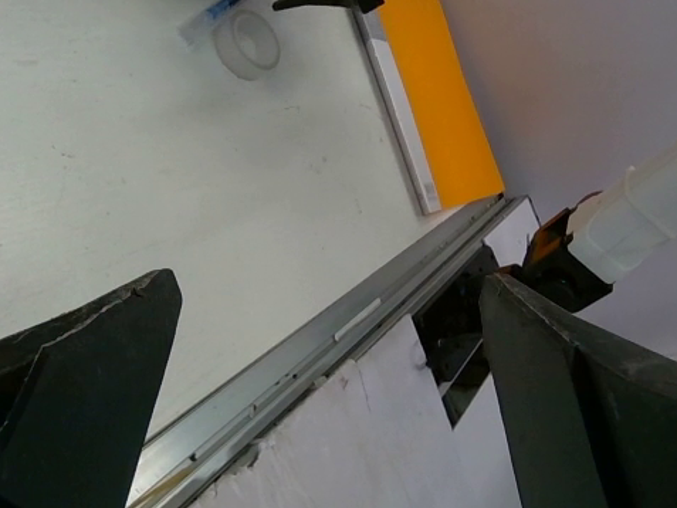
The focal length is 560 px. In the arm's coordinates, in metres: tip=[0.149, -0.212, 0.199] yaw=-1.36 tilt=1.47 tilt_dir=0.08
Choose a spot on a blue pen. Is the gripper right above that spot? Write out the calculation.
Blue pen: pixel (202, 20)
Going straight down, the gripper lands at: (25, 384)
Error right in the picture: about 0.042 m
Error up in the picture: about 0.269 m
Picture right, in the arm's axes = (cos(yaw), sin(yaw)) = (cos(-1.36), sin(-1.36)) = (0.209, -0.978)
Picture up, in the arm's axes = (-sin(yaw), cos(yaw)) = (0.978, 0.209)
Move = error right * picture right + error up * picture up = 0.042 * (0.209, -0.978) + 0.269 * (0.978, 0.209) = (0.272, 0.015) m
Target = tip + move = (0.149, -0.212) + (0.272, 0.015) = (0.421, -0.197) m
Length of the move = sqrt(0.272^2 + 0.015^2) = 0.272 m
Lined up (within 0.02 m)? 0.272 >= 0.02, so no
